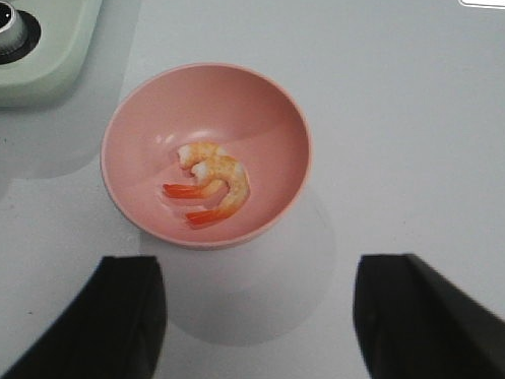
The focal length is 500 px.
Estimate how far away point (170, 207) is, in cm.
35.5
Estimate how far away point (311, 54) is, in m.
0.436
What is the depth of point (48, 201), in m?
0.366
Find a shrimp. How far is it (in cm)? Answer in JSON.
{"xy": [225, 169], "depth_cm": 35.7}
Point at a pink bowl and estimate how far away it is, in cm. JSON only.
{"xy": [229, 106], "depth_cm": 36.9}
